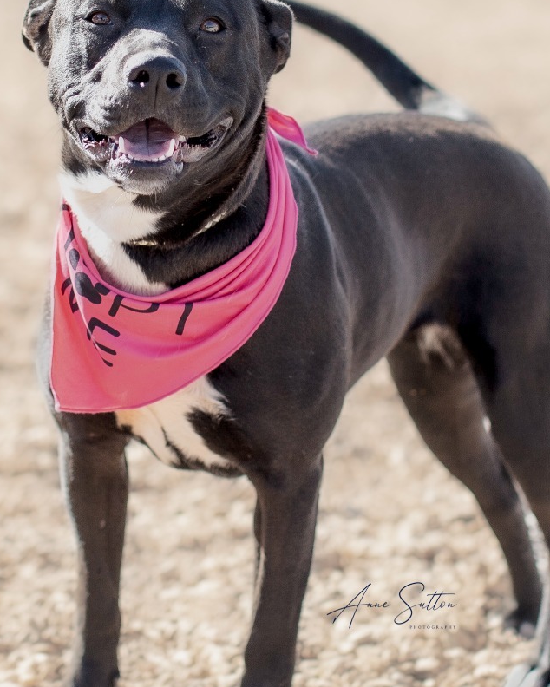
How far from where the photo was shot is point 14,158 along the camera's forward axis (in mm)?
9826

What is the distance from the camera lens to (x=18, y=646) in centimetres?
392

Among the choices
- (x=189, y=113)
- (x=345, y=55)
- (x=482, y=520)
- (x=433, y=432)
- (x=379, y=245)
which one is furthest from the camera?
(x=345, y=55)

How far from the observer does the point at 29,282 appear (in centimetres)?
718

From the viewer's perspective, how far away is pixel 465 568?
446 centimetres

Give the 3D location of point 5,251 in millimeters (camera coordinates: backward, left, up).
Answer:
(-7719, 1699, 583)

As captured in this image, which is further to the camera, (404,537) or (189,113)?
(404,537)

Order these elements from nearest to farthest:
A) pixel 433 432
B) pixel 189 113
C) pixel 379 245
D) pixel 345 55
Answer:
pixel 189 113 → pixel 379 245 → pixel 433 432 → pixel 345 55

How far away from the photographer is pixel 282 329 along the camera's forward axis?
9.66 ft

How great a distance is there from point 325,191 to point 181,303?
63cm

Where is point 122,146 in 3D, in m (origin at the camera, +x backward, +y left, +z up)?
(-2.72, 0.34, 0.44)

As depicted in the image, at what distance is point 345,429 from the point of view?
5606mm

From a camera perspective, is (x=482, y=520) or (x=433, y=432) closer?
(x=433, y=432)

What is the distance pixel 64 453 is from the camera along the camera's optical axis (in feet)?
10.6

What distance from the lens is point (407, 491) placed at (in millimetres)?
5053

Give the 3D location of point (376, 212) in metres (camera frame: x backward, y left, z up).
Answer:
(-3.40, -0.28, 0.36)

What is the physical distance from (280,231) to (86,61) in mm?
602

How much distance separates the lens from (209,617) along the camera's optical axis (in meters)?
4.12

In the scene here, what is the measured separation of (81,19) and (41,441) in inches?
112

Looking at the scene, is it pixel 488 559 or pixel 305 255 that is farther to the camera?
pixel 488 559

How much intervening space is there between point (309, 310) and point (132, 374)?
46 cm

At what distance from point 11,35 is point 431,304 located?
480 inches

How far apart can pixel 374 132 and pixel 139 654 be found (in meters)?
1.80
